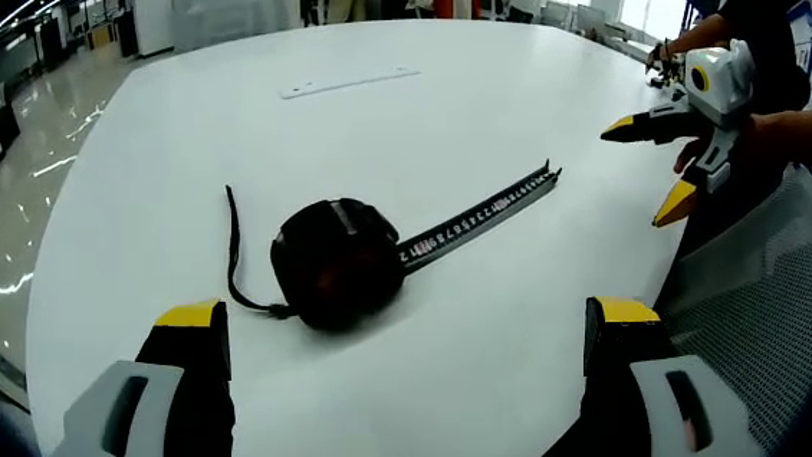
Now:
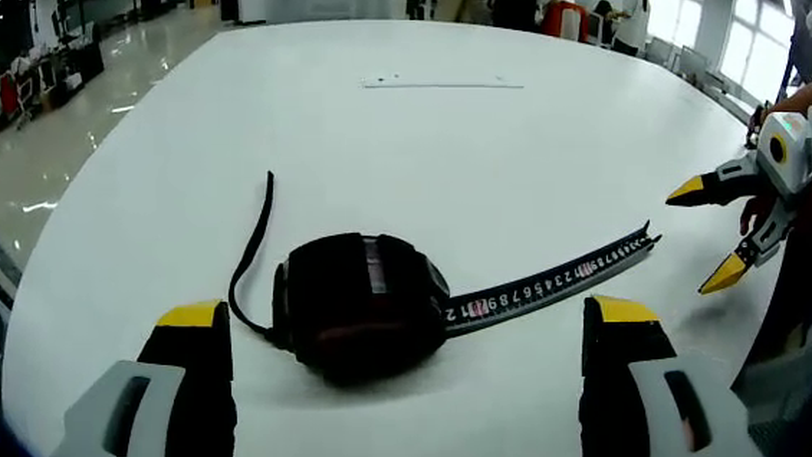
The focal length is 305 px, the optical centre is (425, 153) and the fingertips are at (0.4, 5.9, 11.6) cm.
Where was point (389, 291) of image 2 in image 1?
[359, 232]
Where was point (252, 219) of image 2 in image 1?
[224, 227]
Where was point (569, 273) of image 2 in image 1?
[488, 209]
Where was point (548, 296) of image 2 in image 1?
[474, 229]
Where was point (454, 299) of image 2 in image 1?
[403, 244]
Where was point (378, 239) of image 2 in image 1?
[340, 201]
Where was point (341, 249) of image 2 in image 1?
[318, 212]
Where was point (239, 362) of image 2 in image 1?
[236, 356]
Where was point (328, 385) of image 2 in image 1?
[323, 339]
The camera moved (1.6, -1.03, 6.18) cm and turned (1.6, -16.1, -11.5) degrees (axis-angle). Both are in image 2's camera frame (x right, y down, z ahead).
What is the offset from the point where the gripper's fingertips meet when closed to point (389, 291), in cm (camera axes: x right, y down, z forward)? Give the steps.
Same point in image 1: (359, 232)
Lens distortion: too large to triangulate
Estimated depth ≈ 11.3 cm
Right of the camera ≈ -1.4 cm
Down from the camera ≈ 5.6 cm
From the fingertips = (right, down, depth) - fingertips = (-1.4, 5.6, 11.3) - (0.4, 5.9, 11.6) = (-1.8, -0.3, -0.3) cm
Between the fingers? yes
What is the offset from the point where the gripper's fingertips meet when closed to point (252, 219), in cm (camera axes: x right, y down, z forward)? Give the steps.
Same point in image 1: (224, 227)
Lens distortion: too large to triangulate
Estimated depth ≈ 22.6 cm
Right of the camera ≈ -14.8 cm
Down from the camera ≈ 5.6 cm
From the fingertips = (right, down, depth) - fingertips = (-14.8, 5.6, 22.6) - (0.4, 5.9, 11.6) = (-15.2, -0.3, 11.0) cm
Between the fingers? no
